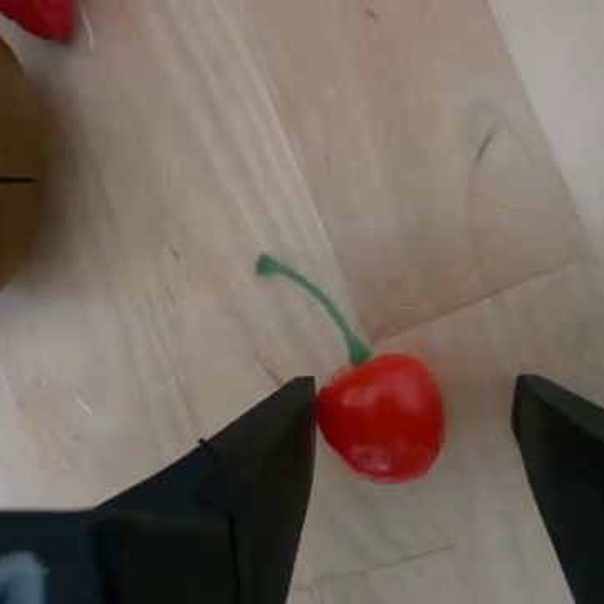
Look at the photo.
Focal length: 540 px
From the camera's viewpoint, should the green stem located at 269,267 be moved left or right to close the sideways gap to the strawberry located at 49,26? Left
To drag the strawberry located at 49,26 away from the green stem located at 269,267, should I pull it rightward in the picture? No
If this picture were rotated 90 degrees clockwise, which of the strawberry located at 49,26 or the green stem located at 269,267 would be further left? The green stem
